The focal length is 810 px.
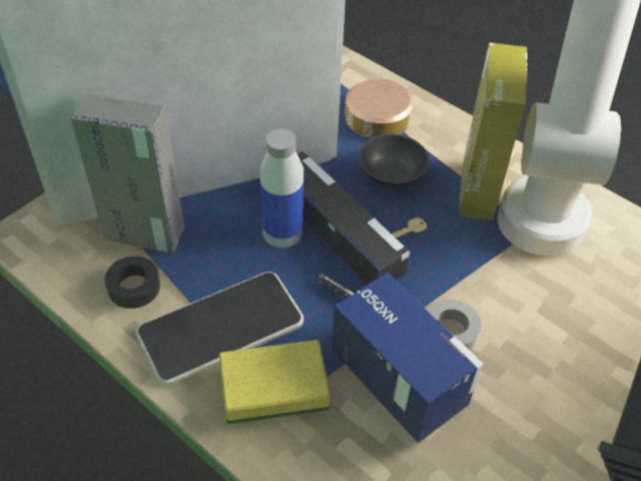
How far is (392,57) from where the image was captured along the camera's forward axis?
83.14 inches

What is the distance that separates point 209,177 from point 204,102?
4.46 inches

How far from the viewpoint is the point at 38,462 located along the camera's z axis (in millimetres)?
1377

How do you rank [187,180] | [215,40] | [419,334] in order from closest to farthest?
[419,334] → [215,40] → [187,180]

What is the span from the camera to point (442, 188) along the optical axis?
3.195ft

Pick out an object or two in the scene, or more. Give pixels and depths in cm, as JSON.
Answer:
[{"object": "can", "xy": [379, 107], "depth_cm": 101.2}, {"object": "box", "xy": [493, 130], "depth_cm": 83.9}, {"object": "bottle", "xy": [281, 190], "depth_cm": 83.9}]

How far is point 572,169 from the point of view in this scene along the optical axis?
81.8 cm

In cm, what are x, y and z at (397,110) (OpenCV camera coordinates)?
(9.5, -16.1, 100.9)

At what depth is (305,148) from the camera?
0.970 m

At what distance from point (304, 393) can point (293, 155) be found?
0.238m

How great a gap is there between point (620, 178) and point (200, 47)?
131.0 cm

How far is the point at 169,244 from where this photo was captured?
34.97 inches

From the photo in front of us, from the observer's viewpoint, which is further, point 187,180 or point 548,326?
point 187,180

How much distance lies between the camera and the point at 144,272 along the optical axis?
869 millimetres

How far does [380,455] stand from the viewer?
0.755 metres

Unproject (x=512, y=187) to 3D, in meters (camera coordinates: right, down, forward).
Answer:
(0.219, -0.060, 0.929)

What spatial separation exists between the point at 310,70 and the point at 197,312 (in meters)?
0.288
